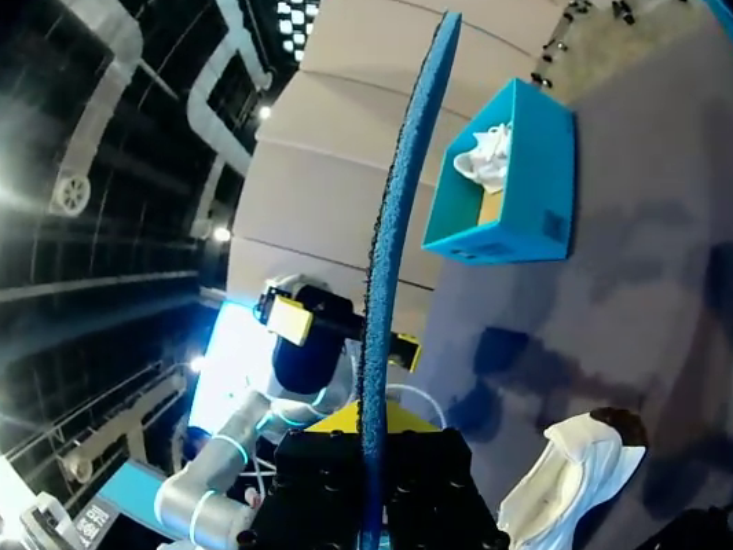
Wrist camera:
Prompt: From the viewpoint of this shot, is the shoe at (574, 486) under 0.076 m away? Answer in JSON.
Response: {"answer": false}

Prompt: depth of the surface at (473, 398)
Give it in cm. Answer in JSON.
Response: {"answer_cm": 52.5}

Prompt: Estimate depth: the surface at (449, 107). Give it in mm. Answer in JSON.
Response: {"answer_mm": 1960}

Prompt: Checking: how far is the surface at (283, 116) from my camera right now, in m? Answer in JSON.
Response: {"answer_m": 1.739}

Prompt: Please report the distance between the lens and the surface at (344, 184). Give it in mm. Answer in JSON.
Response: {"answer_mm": 1822}

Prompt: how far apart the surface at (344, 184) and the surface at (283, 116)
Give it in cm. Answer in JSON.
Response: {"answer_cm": 68.0}

